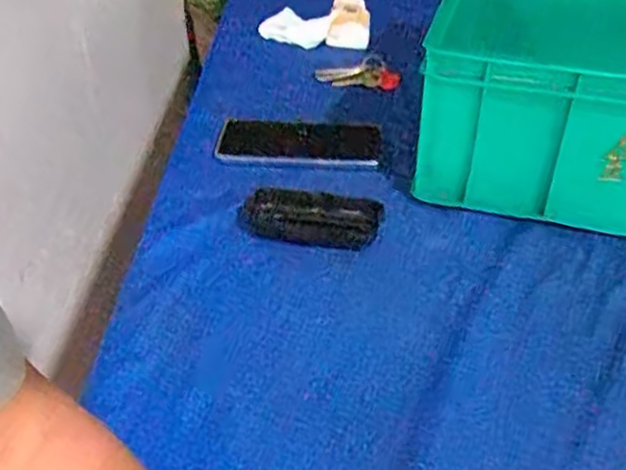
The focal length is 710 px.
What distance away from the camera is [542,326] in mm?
564

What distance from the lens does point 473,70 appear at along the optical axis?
55.0cm

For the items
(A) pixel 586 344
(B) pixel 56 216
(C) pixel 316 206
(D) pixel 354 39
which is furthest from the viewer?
(B) pixel 56 216

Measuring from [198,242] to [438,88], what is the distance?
0.248m

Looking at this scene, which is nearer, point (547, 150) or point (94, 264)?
point (547, 150)

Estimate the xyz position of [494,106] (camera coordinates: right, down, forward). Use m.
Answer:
(0.145, -0.102, 0.572)

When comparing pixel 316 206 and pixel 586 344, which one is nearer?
pixel 586 344

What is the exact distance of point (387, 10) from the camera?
1109 millimetres

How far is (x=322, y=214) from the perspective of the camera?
0.610m

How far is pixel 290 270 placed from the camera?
1.974 ft

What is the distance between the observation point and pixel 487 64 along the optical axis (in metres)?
0.540

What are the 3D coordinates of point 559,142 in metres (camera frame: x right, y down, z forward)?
(0.198, -0.074, 0.575)

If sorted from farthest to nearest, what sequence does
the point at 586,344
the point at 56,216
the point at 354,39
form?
1. the point at 56,216
2. the point at 354,39
3. the point at 586,344

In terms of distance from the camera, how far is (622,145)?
1.821 ft

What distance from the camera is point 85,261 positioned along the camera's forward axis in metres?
1.196

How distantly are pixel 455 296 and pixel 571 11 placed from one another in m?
0.452

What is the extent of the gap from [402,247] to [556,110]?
0.524 ft

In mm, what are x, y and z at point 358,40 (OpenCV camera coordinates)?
(59, -253, 931)

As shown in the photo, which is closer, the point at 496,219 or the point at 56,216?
the point at 496,219

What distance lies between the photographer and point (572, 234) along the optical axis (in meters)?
0.604

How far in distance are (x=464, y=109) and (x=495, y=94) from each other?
0.034 meters

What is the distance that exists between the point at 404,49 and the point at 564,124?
23.04 inches

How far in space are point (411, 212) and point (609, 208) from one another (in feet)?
0.550
